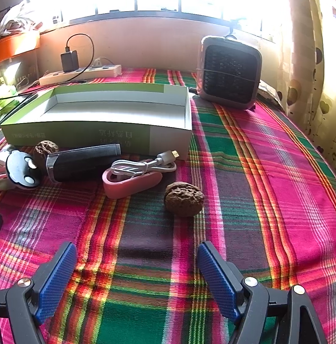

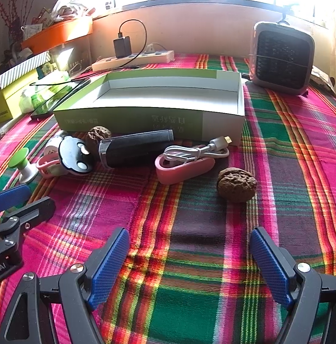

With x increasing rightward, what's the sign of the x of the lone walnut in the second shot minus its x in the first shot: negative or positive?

positive

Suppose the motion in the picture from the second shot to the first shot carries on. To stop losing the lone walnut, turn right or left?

left

